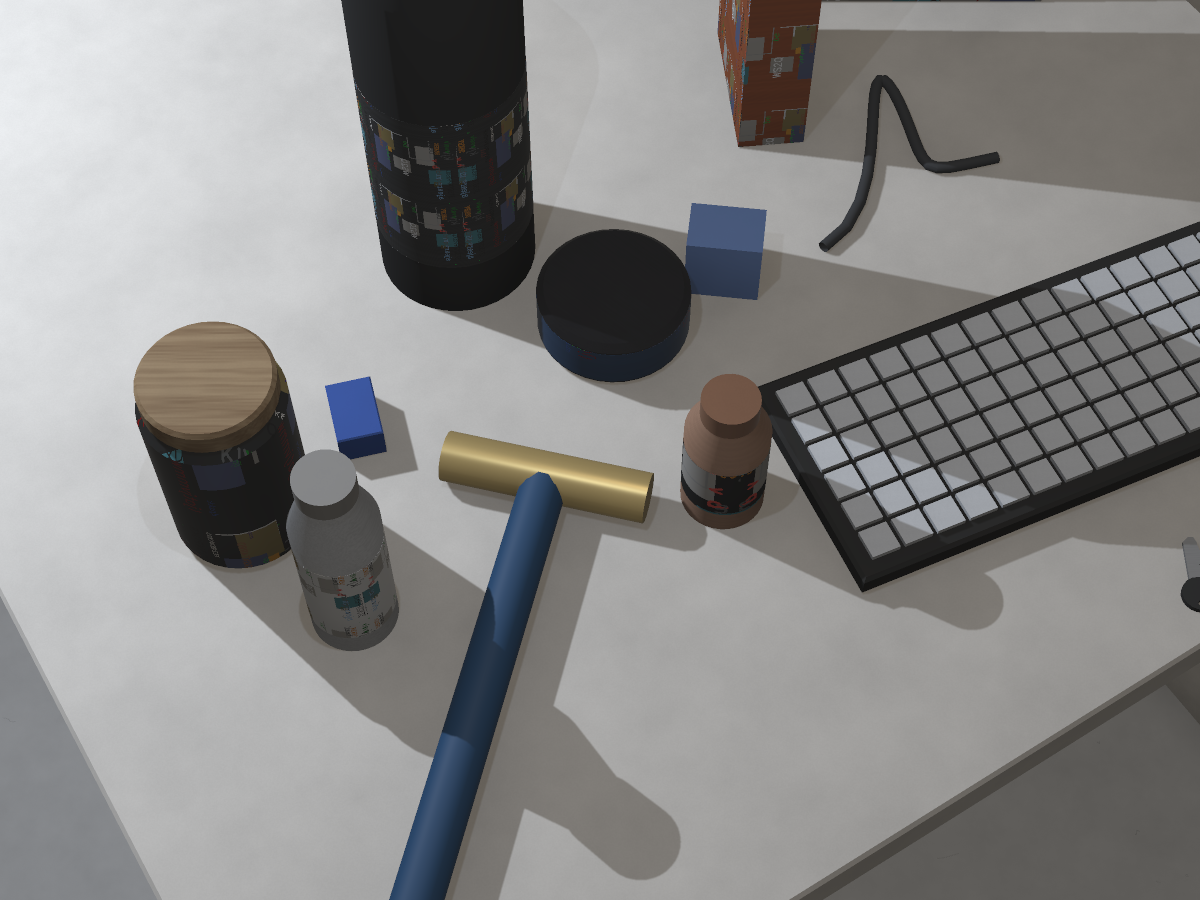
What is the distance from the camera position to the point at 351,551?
904 millimetres

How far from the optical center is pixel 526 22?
1213 millimetres

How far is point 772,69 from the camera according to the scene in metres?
1.104

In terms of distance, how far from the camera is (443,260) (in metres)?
1.056

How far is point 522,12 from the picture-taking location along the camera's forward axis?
3.131 feet

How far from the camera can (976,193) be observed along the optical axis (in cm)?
114.0

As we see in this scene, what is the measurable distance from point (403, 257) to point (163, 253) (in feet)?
0.496

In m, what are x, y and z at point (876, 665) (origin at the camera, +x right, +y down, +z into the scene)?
(0.139, 0.108, 0.979)

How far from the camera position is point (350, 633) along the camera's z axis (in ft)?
3.172

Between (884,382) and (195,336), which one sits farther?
(884,382)

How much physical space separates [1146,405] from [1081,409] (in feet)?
0.115

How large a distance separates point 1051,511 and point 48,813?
48.39 inches

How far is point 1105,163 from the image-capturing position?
1.151 meters

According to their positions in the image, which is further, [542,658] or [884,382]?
[884,382]

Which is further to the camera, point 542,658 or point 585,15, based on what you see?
point 585,15

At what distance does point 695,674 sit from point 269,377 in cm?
25.8

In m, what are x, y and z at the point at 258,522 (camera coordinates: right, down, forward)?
(-0.170, 0.036, 0.970)
